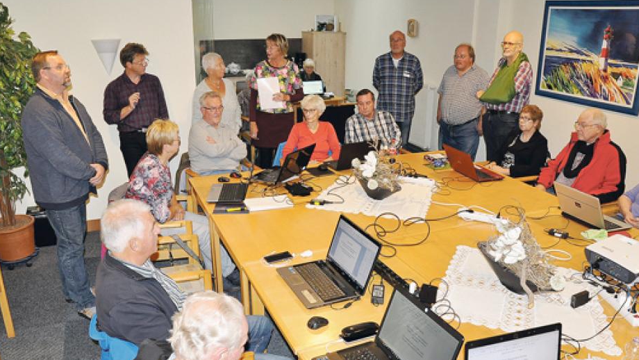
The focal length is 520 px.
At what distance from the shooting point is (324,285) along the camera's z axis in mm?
2598

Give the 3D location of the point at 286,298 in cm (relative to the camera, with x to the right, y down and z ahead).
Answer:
(-16, 57, 252)

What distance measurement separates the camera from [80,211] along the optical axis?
147 inches

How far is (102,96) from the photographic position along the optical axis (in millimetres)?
4949

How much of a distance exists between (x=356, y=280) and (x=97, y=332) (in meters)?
1.20

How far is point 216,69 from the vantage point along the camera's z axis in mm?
5018

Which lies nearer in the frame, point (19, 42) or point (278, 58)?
point (19, 42)

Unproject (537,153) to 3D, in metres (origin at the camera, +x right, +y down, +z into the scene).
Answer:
(1.92, -0.23, 4.62)

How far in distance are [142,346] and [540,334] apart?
143 centimetres

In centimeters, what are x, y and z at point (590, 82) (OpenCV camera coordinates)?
(288, -104, 559)

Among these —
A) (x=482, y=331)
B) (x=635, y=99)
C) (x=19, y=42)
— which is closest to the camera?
(x=482, y=331)

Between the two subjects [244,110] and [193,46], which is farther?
[244,110]

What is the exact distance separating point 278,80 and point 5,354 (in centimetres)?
337

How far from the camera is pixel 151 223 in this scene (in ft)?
7.97

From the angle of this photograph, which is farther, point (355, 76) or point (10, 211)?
point (355, 76)

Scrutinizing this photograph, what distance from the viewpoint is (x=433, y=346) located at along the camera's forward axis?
6.19 ft

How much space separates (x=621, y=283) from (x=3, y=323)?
12.9 feet

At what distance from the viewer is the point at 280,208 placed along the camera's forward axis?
12.0ft

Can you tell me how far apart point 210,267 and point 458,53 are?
11.9ft

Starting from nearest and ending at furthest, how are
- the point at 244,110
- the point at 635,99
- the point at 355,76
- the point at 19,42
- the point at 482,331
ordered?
the point at 482,331, the point at 19,42, the point at 635,99, the point at 244,110, the point at 355,76

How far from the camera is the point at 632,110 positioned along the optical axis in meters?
5.17

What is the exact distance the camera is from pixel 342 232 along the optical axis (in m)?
2.78

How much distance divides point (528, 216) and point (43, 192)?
328cm
